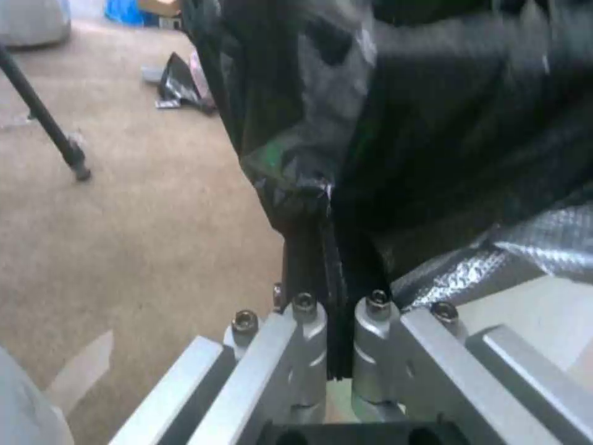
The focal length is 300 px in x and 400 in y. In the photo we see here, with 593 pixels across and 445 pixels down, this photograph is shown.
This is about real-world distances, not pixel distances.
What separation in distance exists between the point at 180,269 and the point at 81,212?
24.4cm

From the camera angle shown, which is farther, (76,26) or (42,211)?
(76,26)

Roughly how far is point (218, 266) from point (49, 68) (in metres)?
0.92

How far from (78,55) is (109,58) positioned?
103mm

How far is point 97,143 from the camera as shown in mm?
805

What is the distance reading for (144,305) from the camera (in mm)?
522

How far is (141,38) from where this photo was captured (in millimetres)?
1462

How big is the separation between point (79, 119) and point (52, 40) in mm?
512

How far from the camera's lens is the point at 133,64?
121.4 cm

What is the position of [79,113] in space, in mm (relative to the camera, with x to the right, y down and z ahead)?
(-646, -242, 884)

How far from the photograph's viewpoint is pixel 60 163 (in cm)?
71.6

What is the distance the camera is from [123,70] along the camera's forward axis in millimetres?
1156

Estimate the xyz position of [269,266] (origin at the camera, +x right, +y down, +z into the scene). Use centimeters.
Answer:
(-6.2, 7.3, 66.8)

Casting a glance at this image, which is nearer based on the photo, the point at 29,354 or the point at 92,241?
the point at 29,354

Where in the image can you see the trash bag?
(433,124)

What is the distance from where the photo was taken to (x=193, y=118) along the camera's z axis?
101.9 cm

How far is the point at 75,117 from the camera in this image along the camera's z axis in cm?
86.4

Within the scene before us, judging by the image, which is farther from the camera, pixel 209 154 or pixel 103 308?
pixel 209 154
